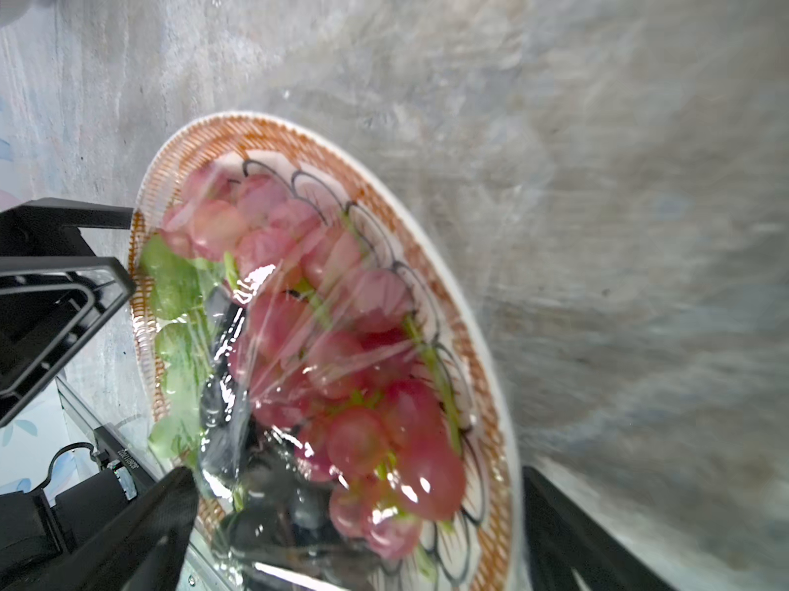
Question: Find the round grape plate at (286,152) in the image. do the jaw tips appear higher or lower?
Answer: Lower.

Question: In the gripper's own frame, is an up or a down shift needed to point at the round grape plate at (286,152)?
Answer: Up.

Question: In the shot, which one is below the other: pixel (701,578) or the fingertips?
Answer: Pixel (701,578).

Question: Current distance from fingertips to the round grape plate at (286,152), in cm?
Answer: About 9.4 cm.

